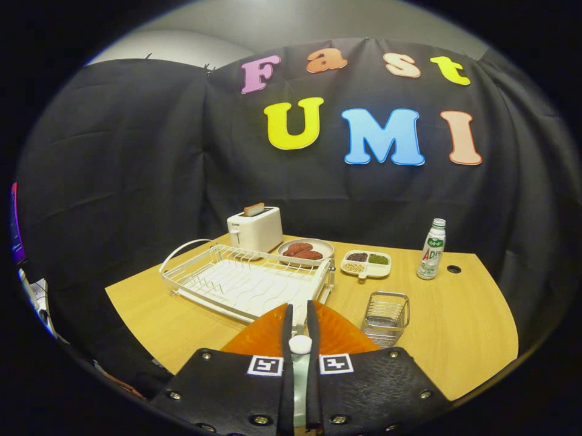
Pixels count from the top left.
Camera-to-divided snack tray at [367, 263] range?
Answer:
0.543 m
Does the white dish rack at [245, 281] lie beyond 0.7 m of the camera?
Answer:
no
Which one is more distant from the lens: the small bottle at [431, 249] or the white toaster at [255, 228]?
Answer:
the white toaster
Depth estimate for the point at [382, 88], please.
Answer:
0.565 m
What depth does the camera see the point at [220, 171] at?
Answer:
0.944 m
